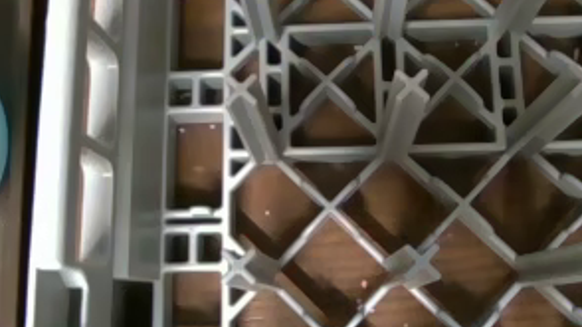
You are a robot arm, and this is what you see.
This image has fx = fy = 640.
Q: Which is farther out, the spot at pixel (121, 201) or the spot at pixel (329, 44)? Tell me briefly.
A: The spot at pixel (329, 44) is farther.
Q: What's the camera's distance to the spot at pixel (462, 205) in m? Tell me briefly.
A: The depth is 0.264 metres.
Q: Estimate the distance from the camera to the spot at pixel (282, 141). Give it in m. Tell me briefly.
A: Close to 0.279 metres.
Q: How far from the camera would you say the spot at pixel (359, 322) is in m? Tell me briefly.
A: That's 0.265 metres.
